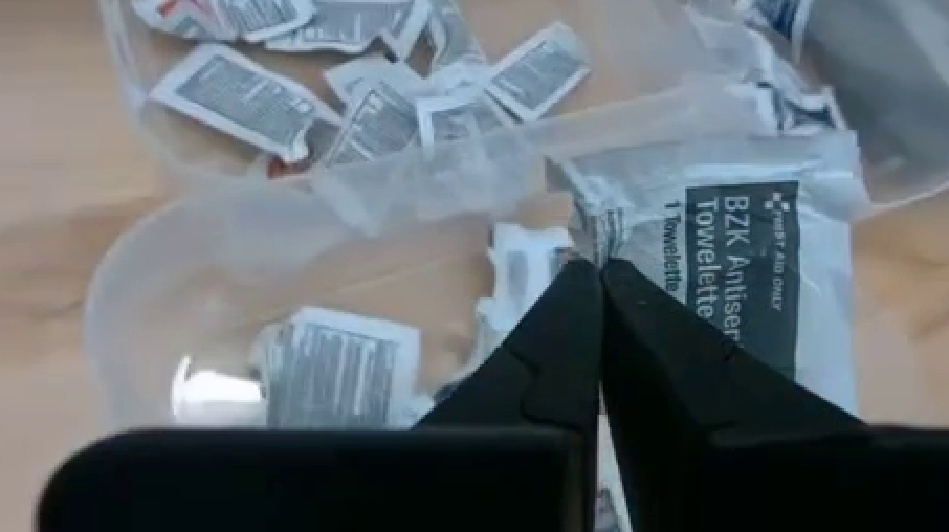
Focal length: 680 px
Judging from the image, the white printed paper packet at (221, 89) is about 5.1 cm long.
The camera is separated from the white printed paper packet at (221, 89) by 23.6 cm.
